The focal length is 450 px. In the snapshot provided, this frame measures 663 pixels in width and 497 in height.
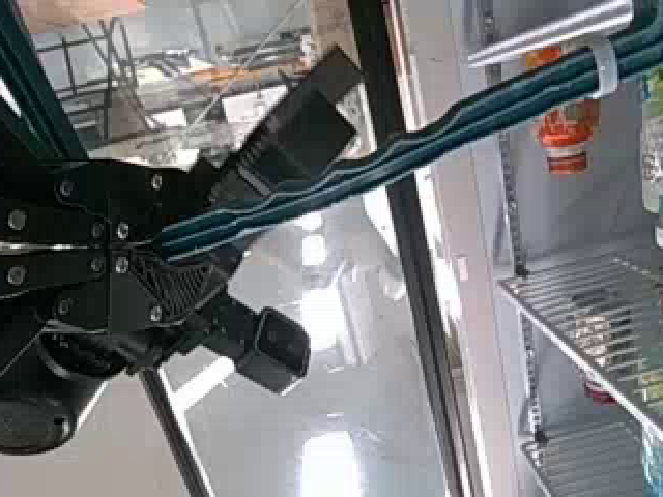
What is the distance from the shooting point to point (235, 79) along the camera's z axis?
617 millimetres

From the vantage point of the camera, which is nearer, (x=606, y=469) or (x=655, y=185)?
(x=655, y=185)

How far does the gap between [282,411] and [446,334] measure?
31.2 cm

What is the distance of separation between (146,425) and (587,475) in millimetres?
750

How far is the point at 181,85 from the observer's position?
2.048 feet

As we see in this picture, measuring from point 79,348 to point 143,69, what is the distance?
437 mm

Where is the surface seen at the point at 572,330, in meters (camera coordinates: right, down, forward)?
(0.278, 0.095, 0.504)

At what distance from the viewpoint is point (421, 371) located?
2.343 feet

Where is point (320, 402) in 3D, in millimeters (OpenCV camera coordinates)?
(-19, 261, 762)

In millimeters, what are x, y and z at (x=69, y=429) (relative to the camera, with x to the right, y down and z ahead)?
(-189, 131, 332)

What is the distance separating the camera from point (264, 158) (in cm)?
17.8

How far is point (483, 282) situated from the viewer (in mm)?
605

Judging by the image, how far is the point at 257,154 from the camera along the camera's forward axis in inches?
7.07

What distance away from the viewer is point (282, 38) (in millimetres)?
595

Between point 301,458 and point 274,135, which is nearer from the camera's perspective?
point 274,135

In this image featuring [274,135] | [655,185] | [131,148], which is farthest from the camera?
[131,148]

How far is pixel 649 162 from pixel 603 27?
116 millimetres

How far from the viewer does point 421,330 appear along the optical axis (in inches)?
26.09

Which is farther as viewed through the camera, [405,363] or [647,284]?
[405,363]

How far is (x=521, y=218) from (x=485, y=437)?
34.9 centimetres

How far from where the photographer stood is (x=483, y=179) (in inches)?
22.18

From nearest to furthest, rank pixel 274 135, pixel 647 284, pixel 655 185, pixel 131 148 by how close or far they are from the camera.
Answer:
pixel 274 135, pixel 655 185, pixel 647 284, pixel 131 148

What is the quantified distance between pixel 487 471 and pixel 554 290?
33.0 cm
